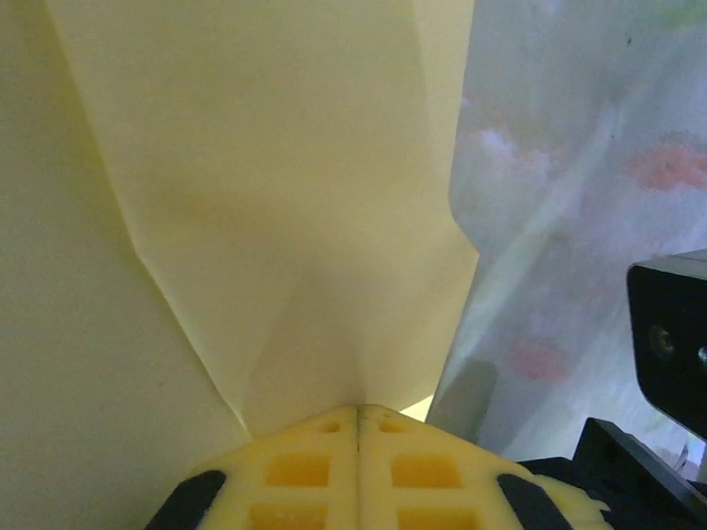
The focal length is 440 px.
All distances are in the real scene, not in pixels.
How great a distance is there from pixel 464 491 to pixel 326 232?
45 millimetres

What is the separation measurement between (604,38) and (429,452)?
0.122m

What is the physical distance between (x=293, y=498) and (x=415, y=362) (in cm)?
5.0

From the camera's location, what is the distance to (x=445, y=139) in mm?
89

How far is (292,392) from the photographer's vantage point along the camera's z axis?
0.260 ft

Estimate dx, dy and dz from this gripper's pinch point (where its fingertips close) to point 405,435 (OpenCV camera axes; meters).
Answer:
(0.008, 0.000, -0.019)

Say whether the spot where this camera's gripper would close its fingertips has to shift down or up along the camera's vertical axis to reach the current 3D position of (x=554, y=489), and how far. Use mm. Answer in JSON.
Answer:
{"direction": "down", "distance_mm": 28}

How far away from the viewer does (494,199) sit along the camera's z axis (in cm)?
10.7

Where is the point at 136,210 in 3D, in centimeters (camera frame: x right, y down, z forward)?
(-2.8, -0.7, 5.5)

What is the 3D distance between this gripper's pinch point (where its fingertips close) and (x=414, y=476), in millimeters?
25

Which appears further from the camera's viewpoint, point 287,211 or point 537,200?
point 537,200

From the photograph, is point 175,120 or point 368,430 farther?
point 368,430

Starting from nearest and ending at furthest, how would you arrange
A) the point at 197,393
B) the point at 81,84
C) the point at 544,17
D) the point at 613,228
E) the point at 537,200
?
1. the point at 81,84
2. the point at 197,393
3. the point at 544,17
4. the point at 537,200
5. the point at 613,228

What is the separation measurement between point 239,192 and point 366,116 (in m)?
0.027

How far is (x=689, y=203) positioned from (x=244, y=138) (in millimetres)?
259

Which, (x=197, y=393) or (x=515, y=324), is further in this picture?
(x=515, y=324)

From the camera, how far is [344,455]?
2.72 inches

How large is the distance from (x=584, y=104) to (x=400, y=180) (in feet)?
0.253

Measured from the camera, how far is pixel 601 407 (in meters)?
0.228

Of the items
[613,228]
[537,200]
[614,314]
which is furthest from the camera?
[614,314]

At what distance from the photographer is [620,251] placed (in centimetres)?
17.9

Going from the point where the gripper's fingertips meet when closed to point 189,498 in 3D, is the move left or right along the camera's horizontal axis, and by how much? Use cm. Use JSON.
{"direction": "left", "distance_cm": 2.3}

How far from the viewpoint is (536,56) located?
0.335 ft

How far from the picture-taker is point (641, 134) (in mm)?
159

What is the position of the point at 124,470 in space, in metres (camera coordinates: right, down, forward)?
(-0.034, 0.031, 0.064)

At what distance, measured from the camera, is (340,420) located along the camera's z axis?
82 mm

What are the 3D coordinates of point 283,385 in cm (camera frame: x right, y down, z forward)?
(-1.3, 2.2, 7.8)
